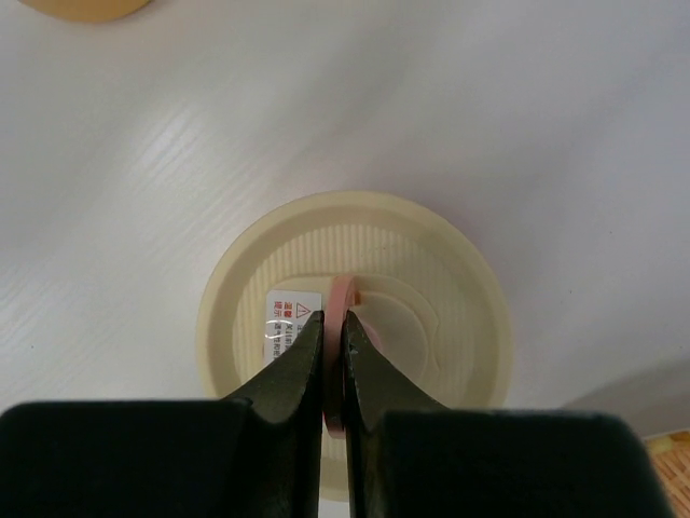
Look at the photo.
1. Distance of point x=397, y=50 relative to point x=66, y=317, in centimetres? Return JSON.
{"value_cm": 22.5}
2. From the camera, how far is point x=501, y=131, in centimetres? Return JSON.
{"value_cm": 19.8}
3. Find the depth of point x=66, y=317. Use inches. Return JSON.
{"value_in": 9.1}
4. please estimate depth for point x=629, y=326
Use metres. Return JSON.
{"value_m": 0.202}
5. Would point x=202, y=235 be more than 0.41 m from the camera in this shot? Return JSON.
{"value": false}
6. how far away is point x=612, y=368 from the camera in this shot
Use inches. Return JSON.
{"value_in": 8.1}
